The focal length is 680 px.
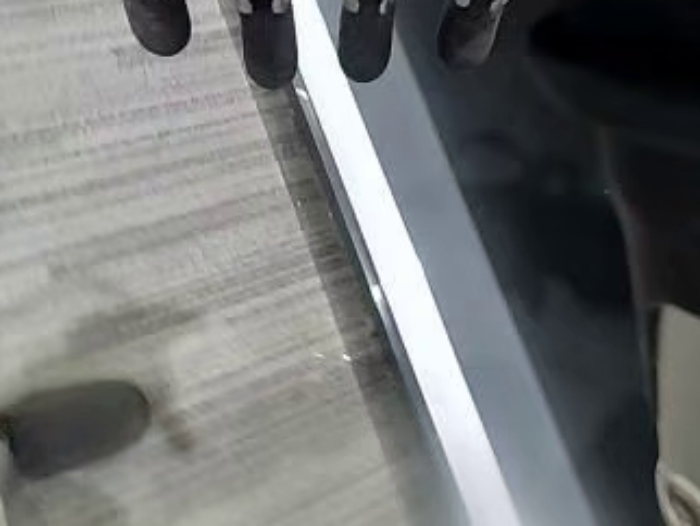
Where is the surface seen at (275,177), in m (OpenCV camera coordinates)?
(-0.067, -0.077, 0.599)

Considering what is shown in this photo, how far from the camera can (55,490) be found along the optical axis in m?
0.517

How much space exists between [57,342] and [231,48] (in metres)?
0.290

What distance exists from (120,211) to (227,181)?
92 mm

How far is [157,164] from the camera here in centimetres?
56.8

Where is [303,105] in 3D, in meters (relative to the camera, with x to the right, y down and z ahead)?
(-0.034, -0.115, 0.485)

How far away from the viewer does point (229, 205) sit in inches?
22.98

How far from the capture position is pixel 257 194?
1.945ft

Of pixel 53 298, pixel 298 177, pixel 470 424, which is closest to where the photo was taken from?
pixel 470 424

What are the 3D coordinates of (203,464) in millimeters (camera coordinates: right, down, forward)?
(-116, 157, 553)

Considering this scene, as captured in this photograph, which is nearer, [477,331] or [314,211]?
[477,331]

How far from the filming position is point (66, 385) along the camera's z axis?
0.528 metres

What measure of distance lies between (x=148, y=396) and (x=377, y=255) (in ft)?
0.727

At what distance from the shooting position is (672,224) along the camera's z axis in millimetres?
61

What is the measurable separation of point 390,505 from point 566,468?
17.9 cm

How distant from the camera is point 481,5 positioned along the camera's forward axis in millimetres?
152

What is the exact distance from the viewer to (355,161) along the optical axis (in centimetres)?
47.2

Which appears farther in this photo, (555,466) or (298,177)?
(298,177)

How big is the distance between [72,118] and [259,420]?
29.2 cm

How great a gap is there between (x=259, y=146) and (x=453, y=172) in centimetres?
19.4

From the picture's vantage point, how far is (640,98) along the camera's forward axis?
0.055m

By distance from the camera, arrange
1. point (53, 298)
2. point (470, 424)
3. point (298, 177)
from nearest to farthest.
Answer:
point (470, 424), point (53, 298), point (298, 177)
